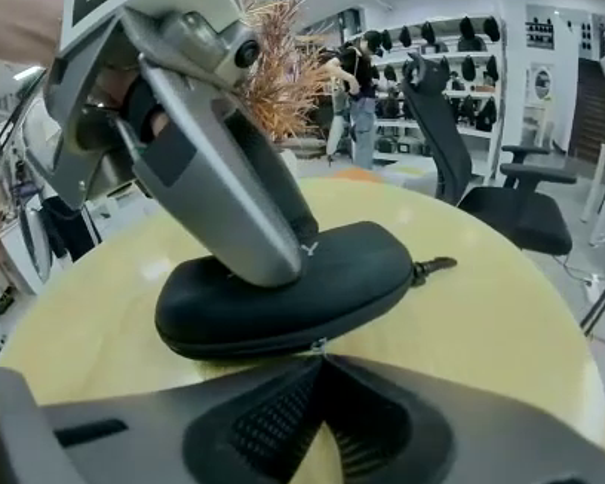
Prompt: point [475, 98] further than 70 centimetres from cam
Response: yes

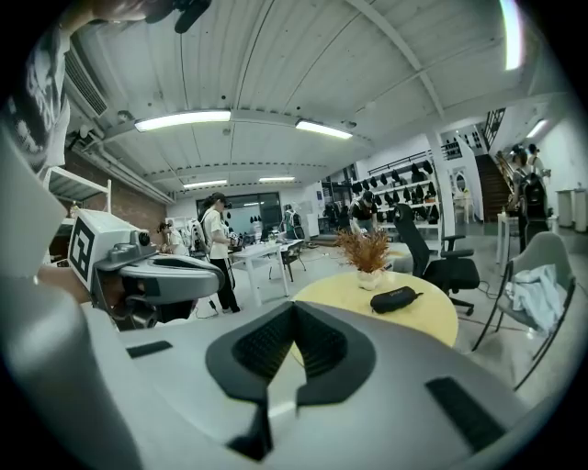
Prompt: point [267, 107] further than 300 centimetres from cam
Response: no

